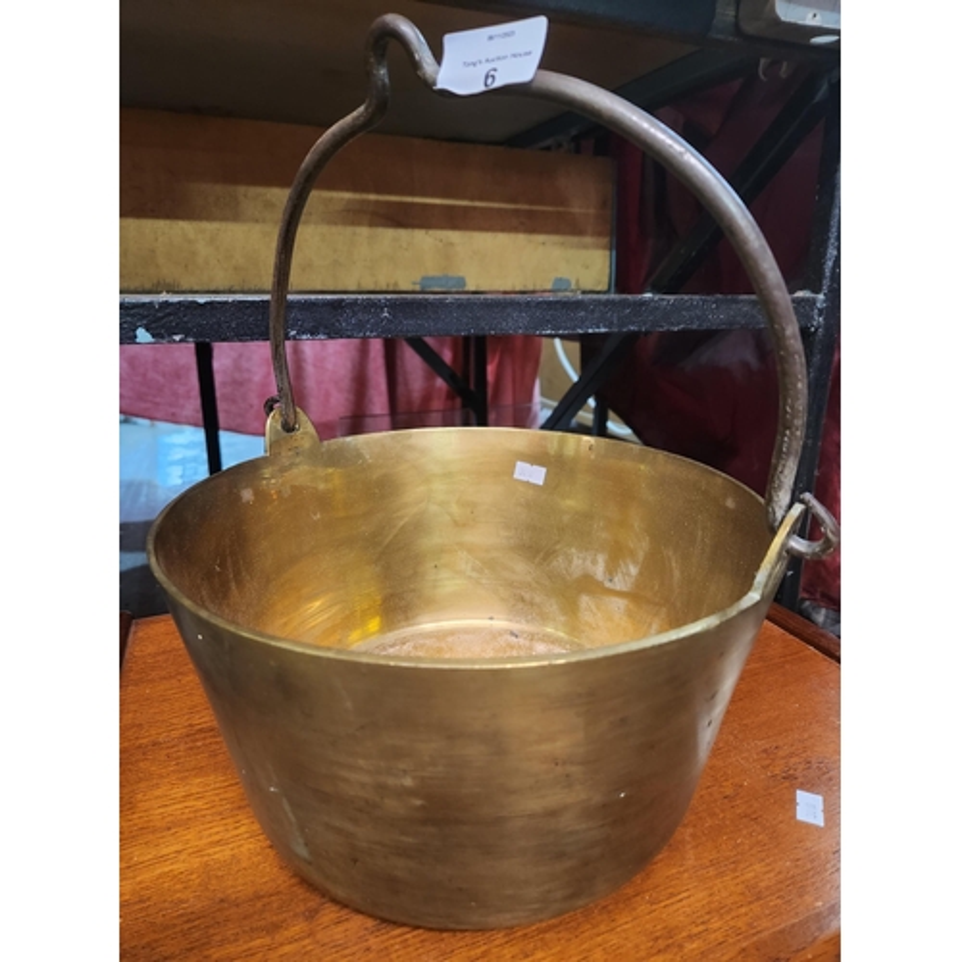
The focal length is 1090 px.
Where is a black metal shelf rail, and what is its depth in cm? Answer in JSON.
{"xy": [437, 316], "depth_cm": 71.3}
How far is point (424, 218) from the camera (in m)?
0.94
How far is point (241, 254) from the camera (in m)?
0.87
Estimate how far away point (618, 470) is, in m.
0.75
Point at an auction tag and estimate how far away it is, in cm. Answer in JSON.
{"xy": [491, 56], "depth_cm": 49.7}
